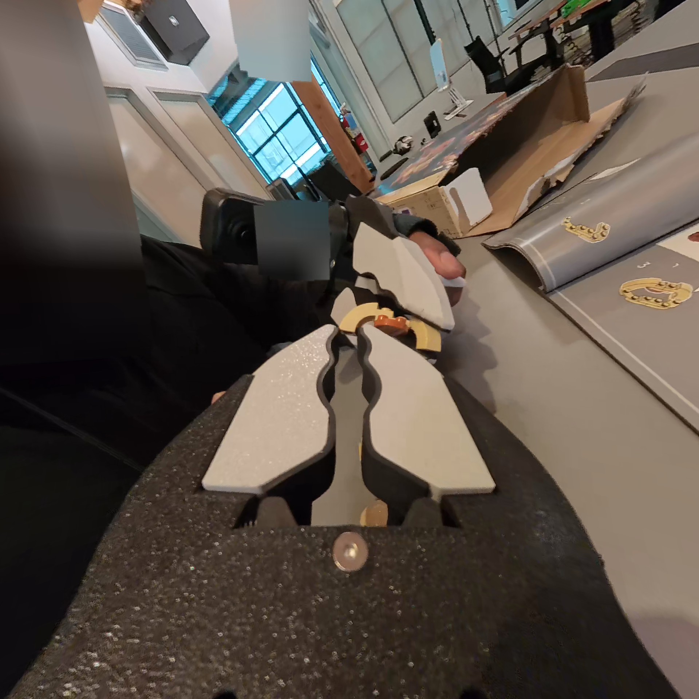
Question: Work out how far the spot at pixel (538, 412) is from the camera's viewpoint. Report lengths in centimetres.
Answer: Roughly 17.1 centimetres.

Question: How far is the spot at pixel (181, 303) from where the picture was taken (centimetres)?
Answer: Roughly 32.5 centimetres.

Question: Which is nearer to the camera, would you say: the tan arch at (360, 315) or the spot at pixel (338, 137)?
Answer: The tan arch at (360, 315).

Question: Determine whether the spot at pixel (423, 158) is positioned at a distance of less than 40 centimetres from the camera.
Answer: No.

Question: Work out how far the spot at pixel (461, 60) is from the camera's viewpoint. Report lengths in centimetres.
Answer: Roughly 424.7 centimetres.

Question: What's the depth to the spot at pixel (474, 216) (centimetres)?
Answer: Roughly 37.1 centimetres.

